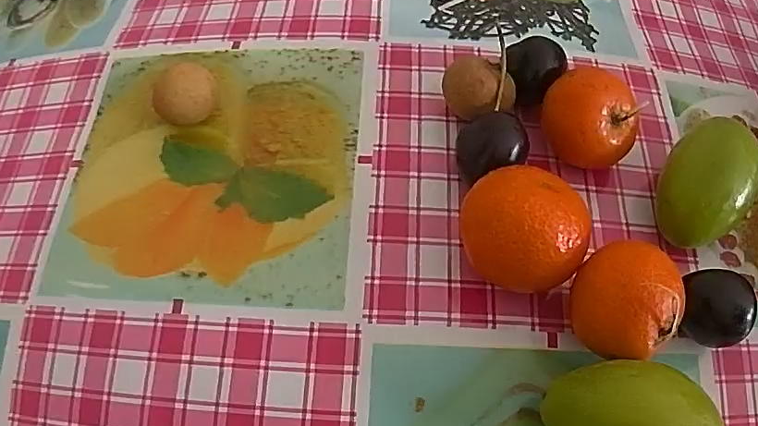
If the robot finishes with the green mango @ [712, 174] and moves on to the orange @ [521, 224], is its sideways motion in the image to the right or left? left
Would 'it's to the right of the orange @ [521, 224]' be a correct hint for locating the green mango in this photo? yes
